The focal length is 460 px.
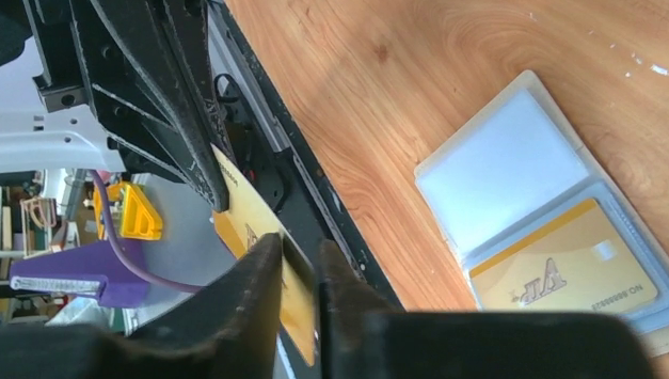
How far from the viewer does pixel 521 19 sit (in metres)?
0.283

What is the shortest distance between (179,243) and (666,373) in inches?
24.08

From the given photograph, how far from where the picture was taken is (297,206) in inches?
17.89

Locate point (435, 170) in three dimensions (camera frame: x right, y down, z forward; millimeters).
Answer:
(66, -13, 303)

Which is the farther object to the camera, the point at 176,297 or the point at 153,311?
the point at 153,311

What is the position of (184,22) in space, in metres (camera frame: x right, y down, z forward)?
(-0.059, -0.065, 0.177)

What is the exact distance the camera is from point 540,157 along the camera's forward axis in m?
0.255

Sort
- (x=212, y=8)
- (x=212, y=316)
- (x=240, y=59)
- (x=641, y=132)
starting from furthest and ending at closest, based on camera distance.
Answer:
(x=212, y=8), (x=240, y=59), (x=641, y=132), (x=212, y=316)

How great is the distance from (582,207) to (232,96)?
1.411 feet

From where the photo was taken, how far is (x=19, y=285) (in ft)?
2.297

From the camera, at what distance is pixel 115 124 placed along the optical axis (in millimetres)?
206

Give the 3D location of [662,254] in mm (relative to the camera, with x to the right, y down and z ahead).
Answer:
(152, 30, 217)

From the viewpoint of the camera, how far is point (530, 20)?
0.278 meters

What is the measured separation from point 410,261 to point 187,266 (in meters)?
0.422

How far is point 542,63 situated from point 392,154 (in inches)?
4.95

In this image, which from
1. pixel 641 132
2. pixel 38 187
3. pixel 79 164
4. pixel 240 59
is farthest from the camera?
pixel 38 187

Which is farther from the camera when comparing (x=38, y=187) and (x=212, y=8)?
(x=38, y=187)

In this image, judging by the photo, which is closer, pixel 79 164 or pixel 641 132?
pixel 641 132

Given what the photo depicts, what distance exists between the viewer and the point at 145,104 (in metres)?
0.191

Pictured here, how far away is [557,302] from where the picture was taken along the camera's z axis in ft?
0.796

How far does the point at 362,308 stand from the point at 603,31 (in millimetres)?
234

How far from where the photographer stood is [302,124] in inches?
18.01
